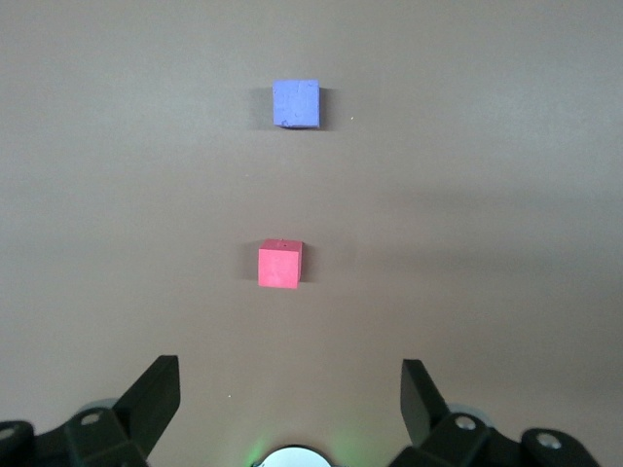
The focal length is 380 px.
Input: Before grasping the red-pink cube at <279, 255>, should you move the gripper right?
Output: no
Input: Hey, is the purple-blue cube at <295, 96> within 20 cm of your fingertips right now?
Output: no
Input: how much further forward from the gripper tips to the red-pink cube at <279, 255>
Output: 40.0 cm
